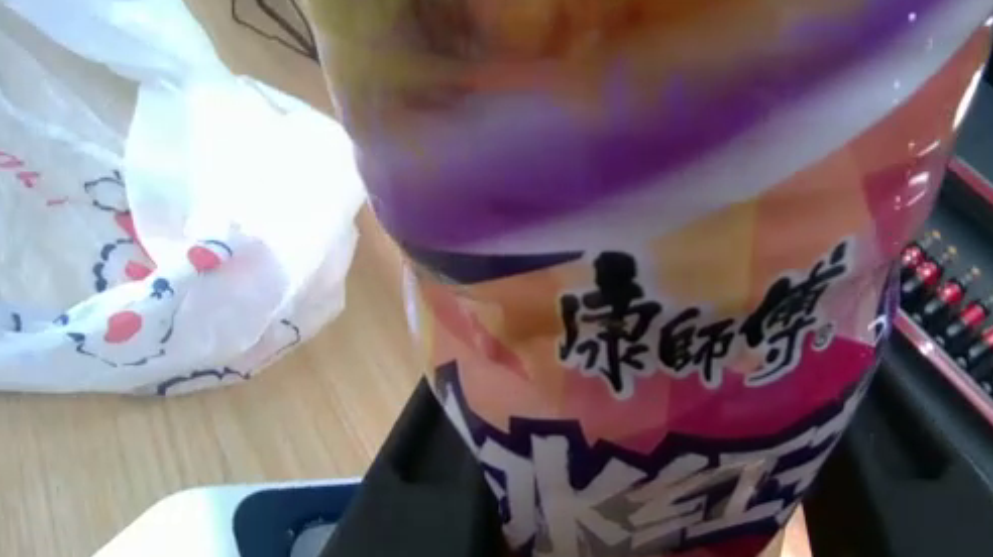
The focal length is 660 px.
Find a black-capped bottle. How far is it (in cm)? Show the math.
Position in the image: (949, 295)
Opposite edges: (919, 324), (978, 268)
Size in the image = sqrt((978 - 919)^2 + (324 - 268)^2) = 81 px
Real size ≈ 22.2 cm
Depth = focal length * real size / size in the image = 660 * 22.2 / 81 = 180.9 cm
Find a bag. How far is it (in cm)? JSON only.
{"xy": [160, 188], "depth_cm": 32.4}
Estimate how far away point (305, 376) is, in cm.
32.2
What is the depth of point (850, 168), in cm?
5.4
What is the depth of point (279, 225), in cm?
30.2
